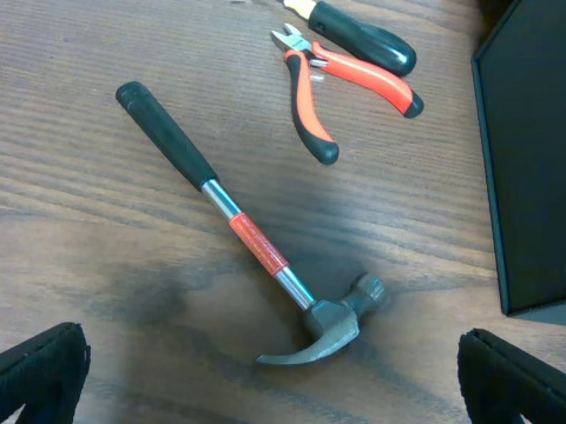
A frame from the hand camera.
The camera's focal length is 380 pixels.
### To withdraw sideways from the hammer at (331,318), should the gripper move to the left or to the right?
Left.

### Which side should the pliers at (308,53) be moved toward, right or left in this photo, to come in line with the gripper?
Left.

### Given a maximum fingertip travel of 500 millimetres, is the screwdriver at (375,46) out of reach of the gripper?
No.

### I need the image direction: is the hammer at (331,318) up or down from the pliers at (308,53) in this shot?
Down.

### The pliers at (308,53) is staying where it is; to get the hammer at (331,318) there, must it go farther from the camera or closer to it?
Farther.

